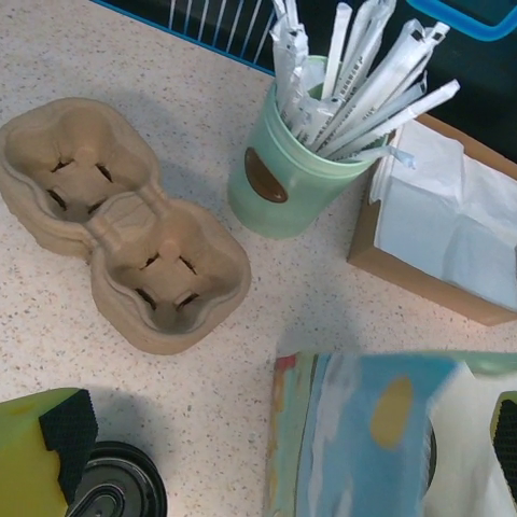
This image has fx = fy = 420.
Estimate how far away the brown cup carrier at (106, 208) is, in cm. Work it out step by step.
Actual size: about 21.4 cm
Opposite edges: (20, 114), (214, 327)
Size in pixels = sqrt((214 - 20)^2 + (327 - 114)^2) = 288 px
Depth = focal length * actual size / size in pixels = 420 * 21.4 / 288 = 31.2 cm
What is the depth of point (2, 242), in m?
0.366
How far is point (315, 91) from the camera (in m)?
0.364
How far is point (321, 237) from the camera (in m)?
0.478
